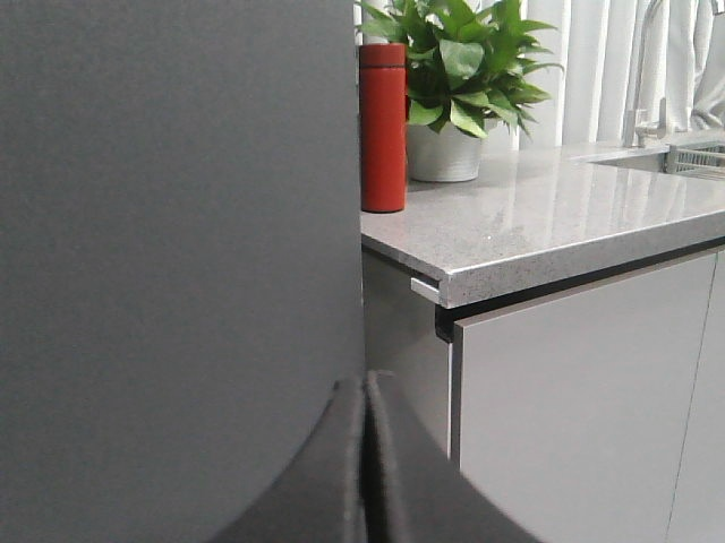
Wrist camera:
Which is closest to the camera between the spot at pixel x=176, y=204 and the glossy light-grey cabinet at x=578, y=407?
the spot at pixel x=176, y=204
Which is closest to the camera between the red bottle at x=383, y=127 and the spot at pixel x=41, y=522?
the spot at pixel x=41, y=522
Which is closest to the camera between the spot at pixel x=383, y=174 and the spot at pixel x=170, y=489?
the spot at pixel x=170, y=489
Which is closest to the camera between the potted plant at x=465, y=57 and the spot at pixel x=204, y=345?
the spot at pixel x=204, y=345
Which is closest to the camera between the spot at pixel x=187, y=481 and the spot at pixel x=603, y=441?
the spot at pixel x=187, y=481
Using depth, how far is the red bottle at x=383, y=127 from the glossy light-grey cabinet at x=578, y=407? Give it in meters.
0.508 m
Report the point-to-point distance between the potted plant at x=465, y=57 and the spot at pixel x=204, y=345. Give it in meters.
0.753 m
